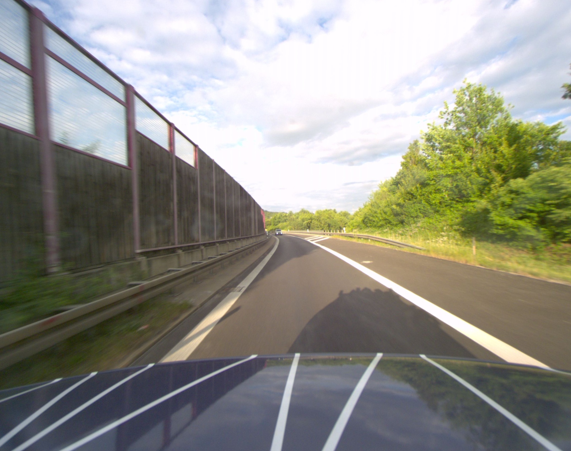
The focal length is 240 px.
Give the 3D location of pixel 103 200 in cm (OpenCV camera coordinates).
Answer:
(-369, -50, 517)

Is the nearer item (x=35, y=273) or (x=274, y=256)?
(x=35, y=273)

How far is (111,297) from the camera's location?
13.9ft

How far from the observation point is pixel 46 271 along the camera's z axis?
13.2 ft

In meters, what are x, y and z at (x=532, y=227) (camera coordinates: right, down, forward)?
(9.97, 0.07, 9.28)

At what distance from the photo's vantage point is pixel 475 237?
12640mm

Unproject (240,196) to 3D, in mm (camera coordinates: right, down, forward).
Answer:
(-3278, -2132, 18162)

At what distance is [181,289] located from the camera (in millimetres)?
5357

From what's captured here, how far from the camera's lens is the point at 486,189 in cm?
1501

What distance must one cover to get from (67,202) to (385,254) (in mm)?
13040

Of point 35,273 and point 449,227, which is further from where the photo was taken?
point 449,227

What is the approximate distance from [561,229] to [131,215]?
14500mm

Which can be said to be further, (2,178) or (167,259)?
(167,259)

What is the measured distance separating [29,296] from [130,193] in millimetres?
2934

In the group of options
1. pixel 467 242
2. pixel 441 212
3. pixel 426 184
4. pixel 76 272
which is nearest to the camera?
pixel 76 272

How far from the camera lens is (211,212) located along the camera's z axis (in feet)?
37.8

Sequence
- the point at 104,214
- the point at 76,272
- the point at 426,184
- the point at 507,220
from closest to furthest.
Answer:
the point at 76,272 → the point at 104,214 → the point at 507,220 → the point at 426,184

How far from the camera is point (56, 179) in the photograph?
4233 millimetres

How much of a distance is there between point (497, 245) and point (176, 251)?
13.7m

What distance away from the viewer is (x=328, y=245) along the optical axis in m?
22.0

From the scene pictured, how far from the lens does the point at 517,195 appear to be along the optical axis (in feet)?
31.7

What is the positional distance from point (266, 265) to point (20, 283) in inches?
338

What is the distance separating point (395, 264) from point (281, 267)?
16.0 ft
